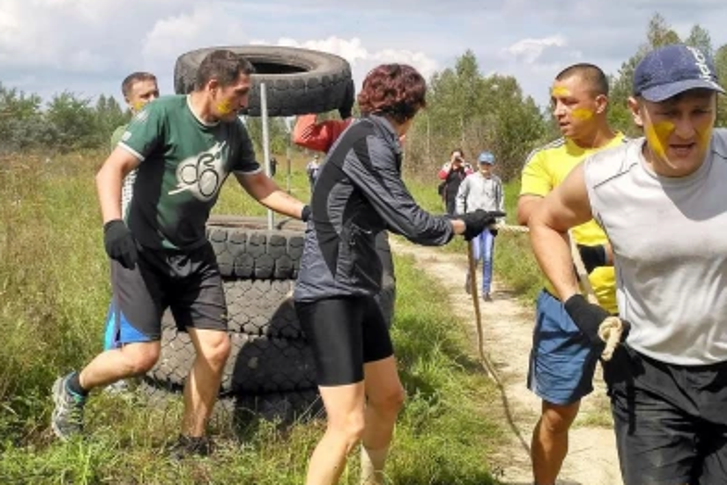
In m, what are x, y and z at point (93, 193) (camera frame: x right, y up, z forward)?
(-3.42, 0.62, 12.05)

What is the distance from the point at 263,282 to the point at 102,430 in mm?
1464

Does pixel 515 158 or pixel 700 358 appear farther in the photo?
pixel 515 158

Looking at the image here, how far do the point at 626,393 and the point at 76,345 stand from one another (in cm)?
340

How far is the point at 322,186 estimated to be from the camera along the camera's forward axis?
381 centimetres

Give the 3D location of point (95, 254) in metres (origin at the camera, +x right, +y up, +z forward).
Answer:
(-2.44, -0.11, 8.67)

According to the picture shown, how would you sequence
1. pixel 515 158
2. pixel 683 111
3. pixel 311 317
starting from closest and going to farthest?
pixel 683 111 → pixel 311 317 → pixel 515 158

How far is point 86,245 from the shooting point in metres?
9.02

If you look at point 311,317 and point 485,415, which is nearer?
point 311,317

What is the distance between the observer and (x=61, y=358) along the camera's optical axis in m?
5.13

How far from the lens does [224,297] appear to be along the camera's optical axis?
4976 millimetres

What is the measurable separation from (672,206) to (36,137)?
9.60m

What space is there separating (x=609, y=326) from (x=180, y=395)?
3067 millimetres

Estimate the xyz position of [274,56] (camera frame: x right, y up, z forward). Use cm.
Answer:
(-68, 143, 722)

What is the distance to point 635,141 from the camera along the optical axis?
299cm

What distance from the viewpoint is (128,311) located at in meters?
4.53

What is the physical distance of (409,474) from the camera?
4.50 m

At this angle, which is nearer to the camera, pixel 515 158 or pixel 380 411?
pixel 380 411

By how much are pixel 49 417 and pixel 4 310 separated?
68 centimetres

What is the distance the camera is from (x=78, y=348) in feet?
17.6

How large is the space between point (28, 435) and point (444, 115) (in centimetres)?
3616

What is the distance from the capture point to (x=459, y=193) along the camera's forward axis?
477 inches

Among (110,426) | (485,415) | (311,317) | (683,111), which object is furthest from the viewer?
(485,415)
